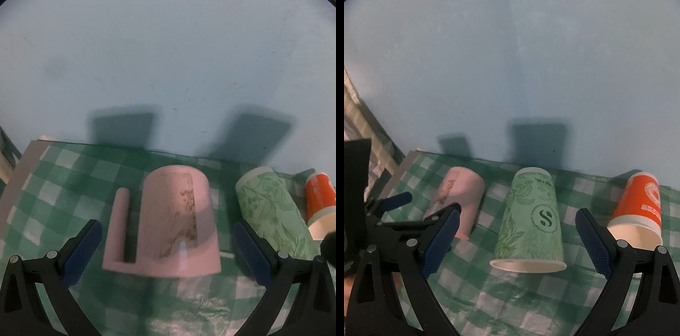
Comparing how far the pink mug at <459, 196> and the orange paper cup at <640, 206> are from the camera, the nearer is the orange paper cup.
From the lens, the pale blue wall at <524, 78> is about 16 centimeters away.
In this photo, of the spot at pixel <500, 34> and the spot at pixel <546, 90>, the more distant one is the spot at pixel <546, 90>.
The vector from the pink mug at <459, 196> to the orange paper cup at <640, 206> has a length of 23 centimeters.
When the spot at pixel <605, 171> and the green leaf-print paper cup at <532, 222> are compared by distance to the camera, the closer is the green leaf-print paper cup at <532, 222>.
A string stretched from the green leaf-print paper cup at <532, 222> to the spot at pixel <524, 293> would measure 11 centimeters.
